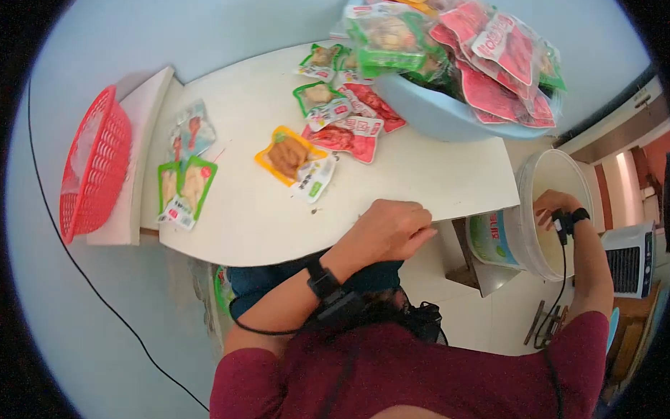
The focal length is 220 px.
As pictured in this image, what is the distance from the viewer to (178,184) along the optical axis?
369 mm

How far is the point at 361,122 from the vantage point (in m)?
0.35

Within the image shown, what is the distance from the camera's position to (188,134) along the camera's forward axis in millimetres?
378

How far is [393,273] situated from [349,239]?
0.738 feet

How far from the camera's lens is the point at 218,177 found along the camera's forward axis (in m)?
0.38

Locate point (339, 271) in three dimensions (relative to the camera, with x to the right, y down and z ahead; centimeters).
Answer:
(0.6, 8.3, 29.0)

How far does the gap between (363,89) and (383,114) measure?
6.4 centimetres

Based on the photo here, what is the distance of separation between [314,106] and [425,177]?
225mm

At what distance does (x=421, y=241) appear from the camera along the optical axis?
11.83 inches

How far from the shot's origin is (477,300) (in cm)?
86.2

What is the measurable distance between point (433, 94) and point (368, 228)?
188mm

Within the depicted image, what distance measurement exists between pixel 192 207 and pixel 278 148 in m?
0.21

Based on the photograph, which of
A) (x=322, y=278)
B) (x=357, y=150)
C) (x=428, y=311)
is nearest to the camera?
(x=322, y=278)

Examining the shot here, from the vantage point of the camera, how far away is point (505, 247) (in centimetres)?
38.8

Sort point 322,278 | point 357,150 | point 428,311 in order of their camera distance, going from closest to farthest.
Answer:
point 322,278, point 357,150, point 428,311

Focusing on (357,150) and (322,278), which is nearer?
(322,278)

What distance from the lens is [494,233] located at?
43.3cm

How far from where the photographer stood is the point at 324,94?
352 mm

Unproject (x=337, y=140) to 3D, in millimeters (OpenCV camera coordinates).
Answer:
(4, -113, 352)

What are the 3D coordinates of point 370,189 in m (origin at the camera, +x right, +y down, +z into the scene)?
(0.055, -0.031, 0.341)

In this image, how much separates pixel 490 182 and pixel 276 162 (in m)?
0.38
